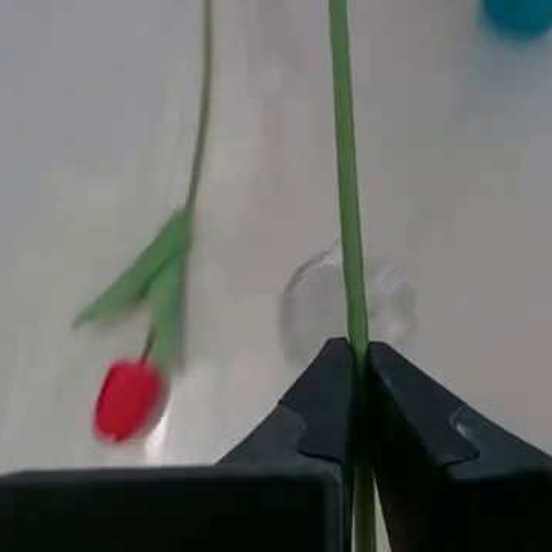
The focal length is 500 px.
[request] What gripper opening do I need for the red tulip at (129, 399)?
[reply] Around 0.031 m across.
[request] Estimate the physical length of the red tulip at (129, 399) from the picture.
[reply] My estimate is 0.045 m.
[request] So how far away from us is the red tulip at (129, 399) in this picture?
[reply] Close to 0.274 m.
